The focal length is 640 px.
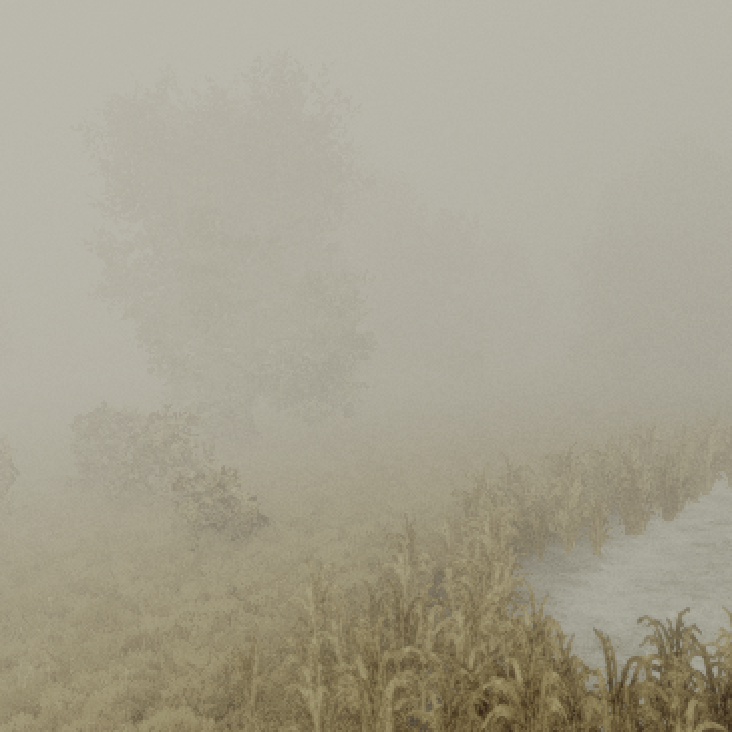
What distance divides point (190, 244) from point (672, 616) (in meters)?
20.1

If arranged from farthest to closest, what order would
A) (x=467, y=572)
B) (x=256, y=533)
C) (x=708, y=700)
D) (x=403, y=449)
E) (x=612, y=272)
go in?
1. (x=612, y=272)
2. (x=403, y=449)
3. (x=256, y=533)
4. (x=467, y=572)
5. (x=708, y=700)

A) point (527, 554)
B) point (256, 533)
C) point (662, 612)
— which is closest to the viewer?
point (662, 612)

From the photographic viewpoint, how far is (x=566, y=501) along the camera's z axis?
14.8 m

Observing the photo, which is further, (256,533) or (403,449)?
(403,449)

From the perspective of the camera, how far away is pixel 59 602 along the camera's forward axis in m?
13.8

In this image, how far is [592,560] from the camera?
48.1 feet

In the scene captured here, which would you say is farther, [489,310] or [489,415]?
[489,310]

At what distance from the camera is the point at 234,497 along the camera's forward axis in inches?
632

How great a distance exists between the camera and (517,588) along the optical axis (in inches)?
530

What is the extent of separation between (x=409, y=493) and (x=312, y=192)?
52.7 ft

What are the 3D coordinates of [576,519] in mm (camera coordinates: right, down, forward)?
(4911, 3482, 14839)

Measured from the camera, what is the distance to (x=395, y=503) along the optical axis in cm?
1815

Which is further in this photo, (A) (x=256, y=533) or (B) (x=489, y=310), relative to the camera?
(B) (x=489, y=310)

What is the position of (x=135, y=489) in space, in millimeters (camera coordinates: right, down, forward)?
(-6982, 3692, 20945)

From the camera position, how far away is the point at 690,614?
11864 mm

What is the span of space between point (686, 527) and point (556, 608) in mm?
6024
